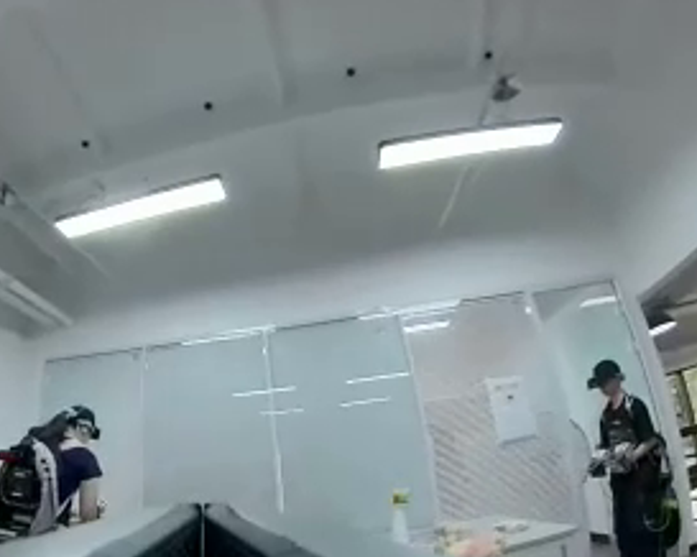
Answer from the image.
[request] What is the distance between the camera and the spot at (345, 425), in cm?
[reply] ~283.1 cm
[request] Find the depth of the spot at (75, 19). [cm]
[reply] ~180.9 cm
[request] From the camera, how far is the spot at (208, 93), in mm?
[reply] ~2632 mm
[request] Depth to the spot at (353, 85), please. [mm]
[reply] ~2944 mm
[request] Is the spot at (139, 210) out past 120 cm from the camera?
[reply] yes
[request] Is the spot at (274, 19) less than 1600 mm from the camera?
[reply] no
